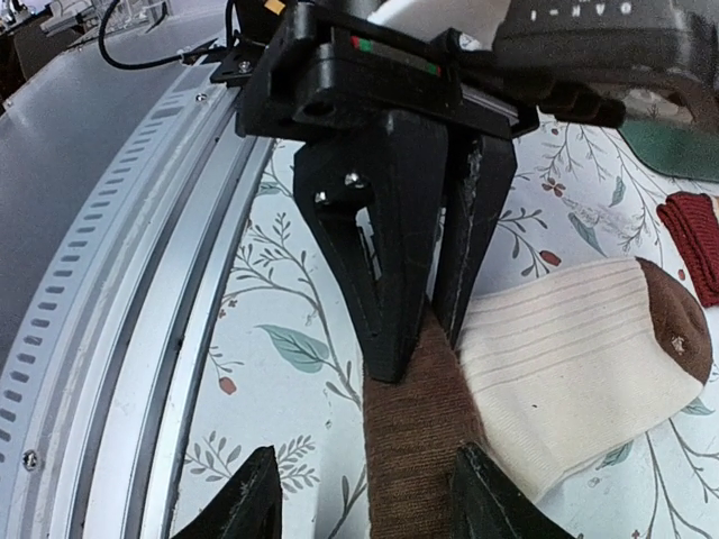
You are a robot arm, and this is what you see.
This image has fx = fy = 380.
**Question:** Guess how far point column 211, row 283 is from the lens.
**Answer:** 17.1 centimeters

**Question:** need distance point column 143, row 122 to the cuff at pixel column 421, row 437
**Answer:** 31.1 centimeters

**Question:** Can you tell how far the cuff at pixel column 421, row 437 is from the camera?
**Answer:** 10.0 centimeters

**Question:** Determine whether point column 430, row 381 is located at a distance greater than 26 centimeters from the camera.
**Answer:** no

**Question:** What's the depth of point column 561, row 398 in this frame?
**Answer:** 12.4 centimeters

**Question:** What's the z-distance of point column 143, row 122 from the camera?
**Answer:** 26.9 centimeters

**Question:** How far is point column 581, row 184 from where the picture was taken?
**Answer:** 19.9 centimeters

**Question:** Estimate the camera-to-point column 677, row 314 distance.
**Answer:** 13.0 centimeters

